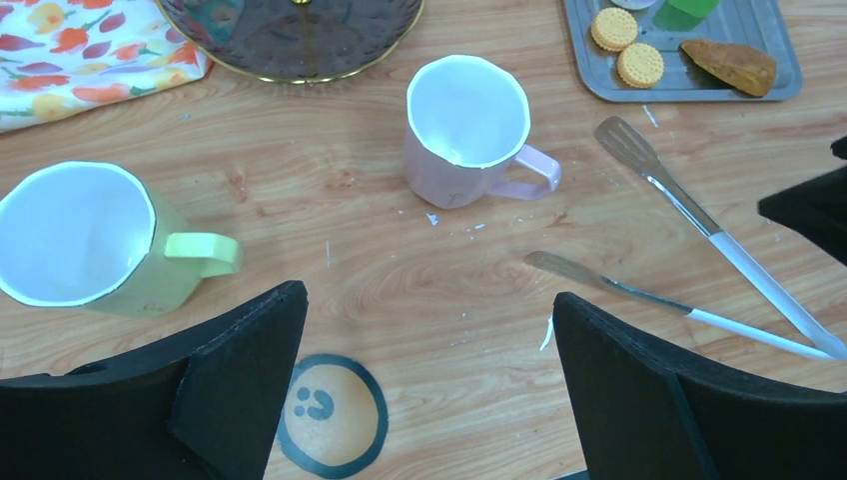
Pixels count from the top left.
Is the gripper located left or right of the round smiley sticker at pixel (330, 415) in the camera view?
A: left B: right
B

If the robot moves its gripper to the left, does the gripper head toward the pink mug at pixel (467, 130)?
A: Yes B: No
B

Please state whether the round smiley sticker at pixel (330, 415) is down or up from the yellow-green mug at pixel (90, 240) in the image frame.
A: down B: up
A

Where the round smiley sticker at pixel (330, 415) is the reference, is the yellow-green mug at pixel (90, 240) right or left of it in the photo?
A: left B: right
A

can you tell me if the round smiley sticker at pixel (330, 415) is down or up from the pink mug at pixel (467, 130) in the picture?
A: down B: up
A

